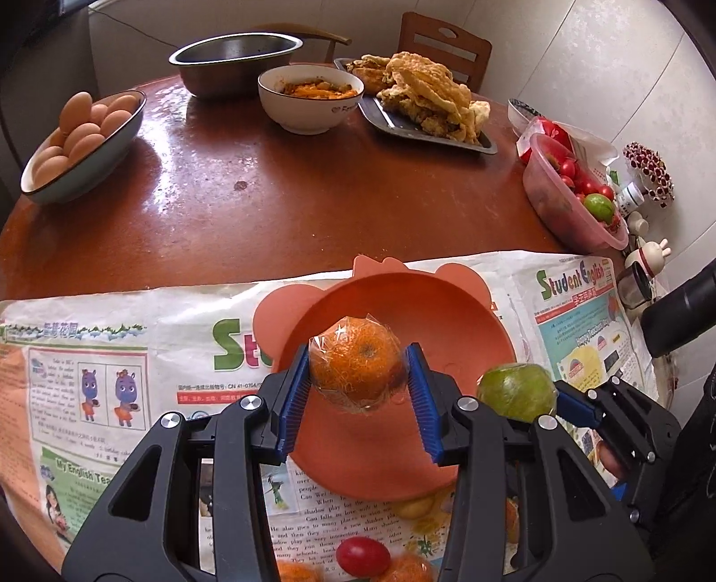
Range to the point at (345,223)? Roughly is fine.
=> Approx. 9 inches
Who's closer to the camera, the point at (398,416) or the point at (495,278)?
=> The point at (398,416)
delta depth the point at (123,328) vs the point at (230,425)? Roughly is fine.
=> Approx. 3 inches
Determine whether the point at (184,331) is positioned farther from the camera than the point at (415,366). Yes or no?
=> Yes
What is the distance between the point at (230,425) and the point at (345,223), measured point to point? Roughly is fine.
=> Approx. 7 inches
Distance of the point at (184,331) relative to the point at (415,366)? Roughly is fine.
=> Approx. 5 inches
